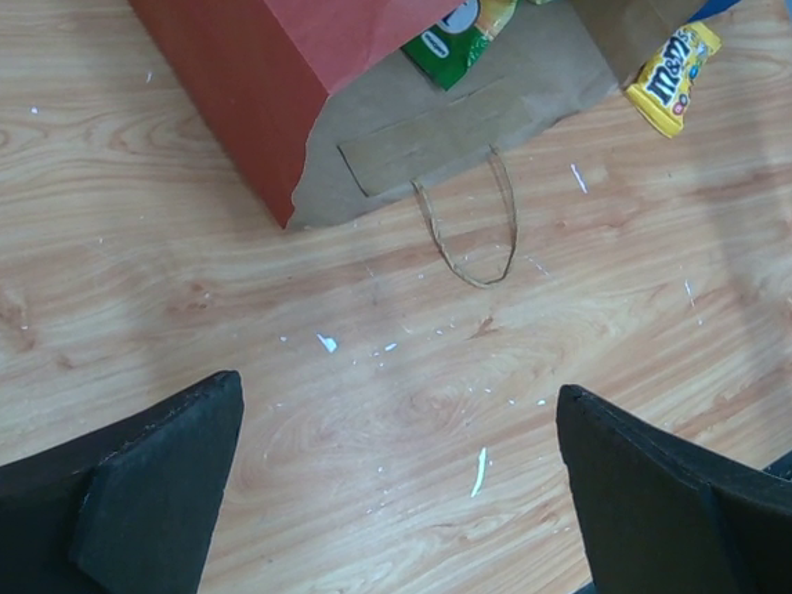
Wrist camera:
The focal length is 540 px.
- how far is the paper bag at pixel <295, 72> away from the gripper tips
Give it in cm. No need to be exact.
= 13
- left or right to line up w/ the green packet at pixel <444, 51>?
= right
- Question for the scene: gripper goes 10 centimetres ahead in its facing direction — is the green packet at pixel <444, 51> still beyond it? Yes or no?
= yes
